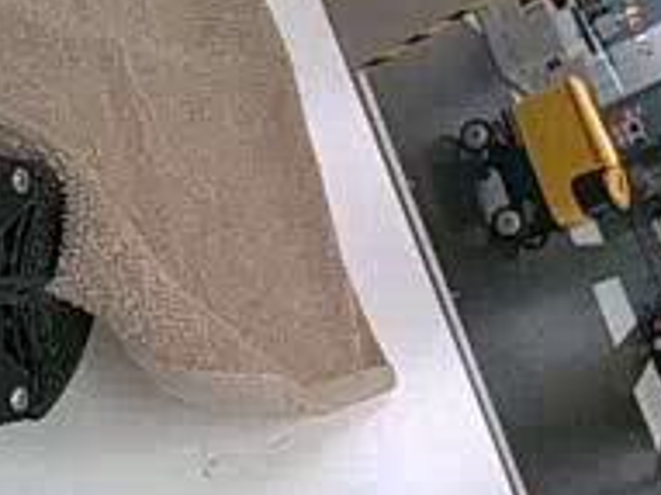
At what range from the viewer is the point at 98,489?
10.08 inches

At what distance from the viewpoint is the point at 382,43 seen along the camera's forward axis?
2.922 meters

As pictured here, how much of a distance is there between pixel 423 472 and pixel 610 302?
22.991 feet

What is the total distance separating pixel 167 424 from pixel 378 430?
16.9 centimetres

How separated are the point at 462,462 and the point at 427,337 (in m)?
0.091

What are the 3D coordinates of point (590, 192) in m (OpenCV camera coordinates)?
(1.350, -0.285, 3.892)

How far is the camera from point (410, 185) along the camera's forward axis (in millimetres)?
3298

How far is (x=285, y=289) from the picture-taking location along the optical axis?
0.389m

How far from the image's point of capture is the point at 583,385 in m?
4.747

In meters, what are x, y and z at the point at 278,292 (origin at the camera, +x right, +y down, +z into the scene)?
(-0.026, 0.023, 0.383)

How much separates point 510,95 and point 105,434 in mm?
6822

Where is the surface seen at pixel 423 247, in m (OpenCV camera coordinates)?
(0.388, 0.003, 3.119)

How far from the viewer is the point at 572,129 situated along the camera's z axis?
3.960m

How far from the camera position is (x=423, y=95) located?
411.3cm

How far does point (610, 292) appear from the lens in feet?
23.663

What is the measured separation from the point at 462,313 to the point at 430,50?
2.104m

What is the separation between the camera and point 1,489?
0.750 ft

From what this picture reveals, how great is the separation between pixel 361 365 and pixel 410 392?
76 mm
